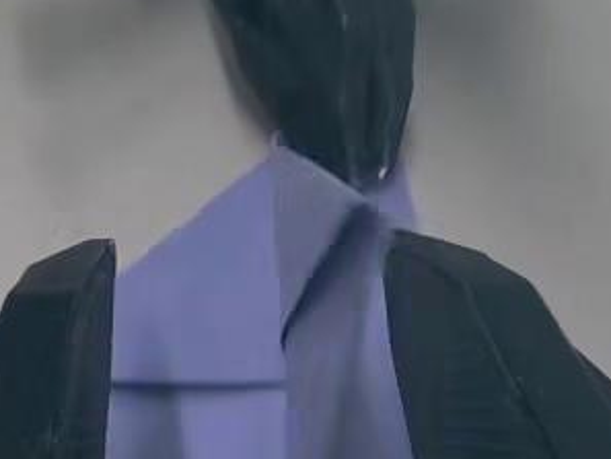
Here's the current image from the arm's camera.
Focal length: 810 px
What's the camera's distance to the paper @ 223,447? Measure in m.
about 0.115 m
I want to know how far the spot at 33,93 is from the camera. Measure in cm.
about 15.4 cm
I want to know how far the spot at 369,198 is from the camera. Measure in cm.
about 14.2 cm
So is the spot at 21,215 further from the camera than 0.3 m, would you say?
no
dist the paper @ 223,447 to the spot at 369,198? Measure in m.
about 0.050 m
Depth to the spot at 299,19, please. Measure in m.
about 0.129 m
